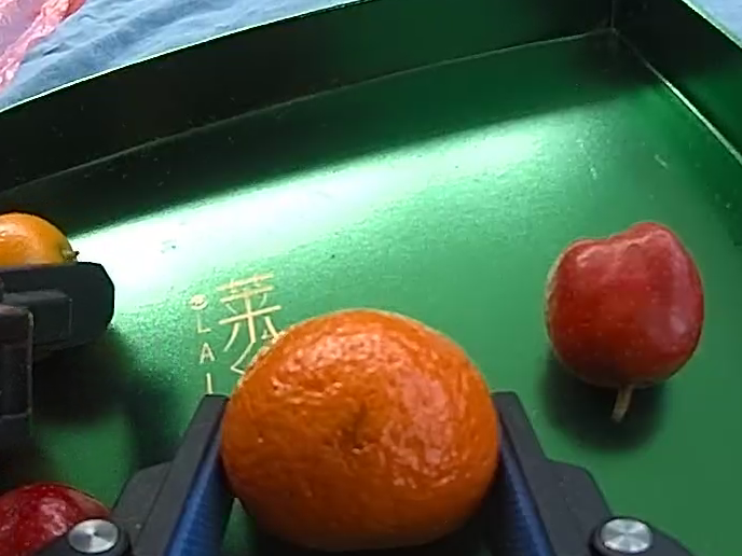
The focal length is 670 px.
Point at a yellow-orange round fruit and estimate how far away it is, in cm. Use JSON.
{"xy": [362, 427], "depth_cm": 8.9}
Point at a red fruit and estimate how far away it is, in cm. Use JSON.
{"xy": [32, 514], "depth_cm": 10.0}
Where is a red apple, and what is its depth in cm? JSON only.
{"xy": [626, 310], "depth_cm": 11.3}
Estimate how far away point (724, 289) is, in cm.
14.2
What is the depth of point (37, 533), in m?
0.097
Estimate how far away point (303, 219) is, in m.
0.182
